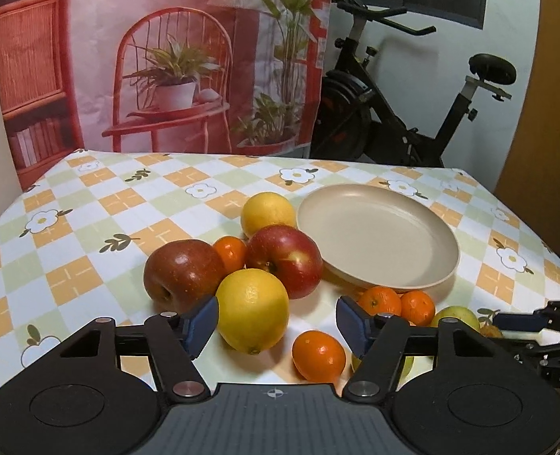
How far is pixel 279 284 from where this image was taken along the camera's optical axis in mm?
214

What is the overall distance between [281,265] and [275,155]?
111.1 cm

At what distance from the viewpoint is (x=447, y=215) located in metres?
0.413

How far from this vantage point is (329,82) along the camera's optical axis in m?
1.305

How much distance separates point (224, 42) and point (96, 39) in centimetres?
43.1

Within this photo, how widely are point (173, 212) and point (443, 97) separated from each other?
140.1cm

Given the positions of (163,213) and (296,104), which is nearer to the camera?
(163,213)

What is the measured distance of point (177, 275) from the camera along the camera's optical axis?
205 millimetres

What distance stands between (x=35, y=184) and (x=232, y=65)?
758 millimetres

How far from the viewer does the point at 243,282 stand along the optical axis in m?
0.204

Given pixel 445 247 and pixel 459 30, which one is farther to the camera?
pixel 459 30

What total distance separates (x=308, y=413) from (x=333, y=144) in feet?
4.909

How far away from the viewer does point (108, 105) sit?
2.236 ft

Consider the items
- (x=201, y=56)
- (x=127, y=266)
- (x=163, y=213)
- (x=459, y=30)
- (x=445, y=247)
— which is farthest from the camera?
(x=459, y=30)

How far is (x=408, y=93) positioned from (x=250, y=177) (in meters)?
1.282

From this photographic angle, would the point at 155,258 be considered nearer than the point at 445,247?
Yes

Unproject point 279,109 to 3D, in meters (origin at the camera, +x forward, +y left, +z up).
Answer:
(1.174, 0.003, 0.488)

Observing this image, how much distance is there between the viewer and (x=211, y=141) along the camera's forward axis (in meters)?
1.013

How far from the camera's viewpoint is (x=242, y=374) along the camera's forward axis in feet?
0.650

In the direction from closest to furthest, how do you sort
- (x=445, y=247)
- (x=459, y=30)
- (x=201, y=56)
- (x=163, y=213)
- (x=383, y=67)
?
1. (x=445, y=247)
2. (x=163, y=213)
3. (x=201, y=56)
4. (x=459, y=30)
5. (x=383, y=67)

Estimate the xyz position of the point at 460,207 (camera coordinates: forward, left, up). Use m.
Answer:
(0.441, -0.307, 0.035)

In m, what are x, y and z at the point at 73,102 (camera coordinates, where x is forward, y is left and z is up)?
(0.593, 0.541, 0.330)

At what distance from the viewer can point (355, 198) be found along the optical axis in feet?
1.306
